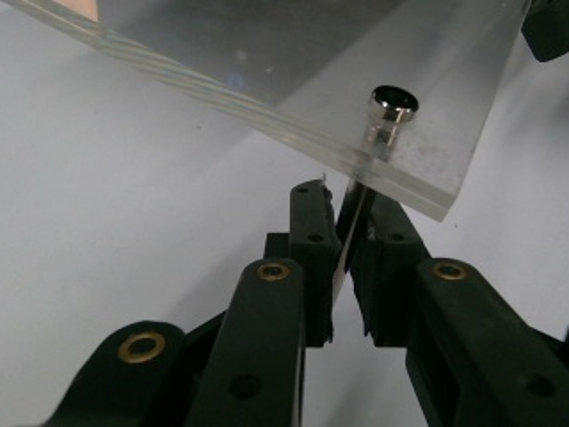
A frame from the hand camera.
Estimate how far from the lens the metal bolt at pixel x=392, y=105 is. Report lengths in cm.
8.3
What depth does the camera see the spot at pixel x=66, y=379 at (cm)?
10.9
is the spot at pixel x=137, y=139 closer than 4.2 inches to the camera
no
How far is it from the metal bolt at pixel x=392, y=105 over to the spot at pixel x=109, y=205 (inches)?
4.1
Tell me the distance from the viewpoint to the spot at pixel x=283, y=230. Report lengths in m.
0.140
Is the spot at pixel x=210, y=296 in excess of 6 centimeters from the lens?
yes
